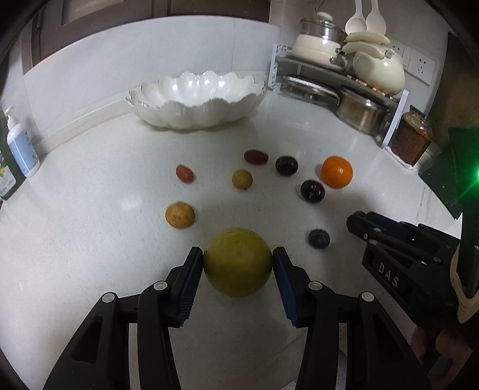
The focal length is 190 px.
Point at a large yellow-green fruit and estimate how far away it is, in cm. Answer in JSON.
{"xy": [237, 261], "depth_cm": 10.0}
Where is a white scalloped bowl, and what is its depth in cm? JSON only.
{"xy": [168, 109], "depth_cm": 22.6}
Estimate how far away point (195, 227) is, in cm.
17.4
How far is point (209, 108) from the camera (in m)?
0.237
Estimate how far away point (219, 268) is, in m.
0.101
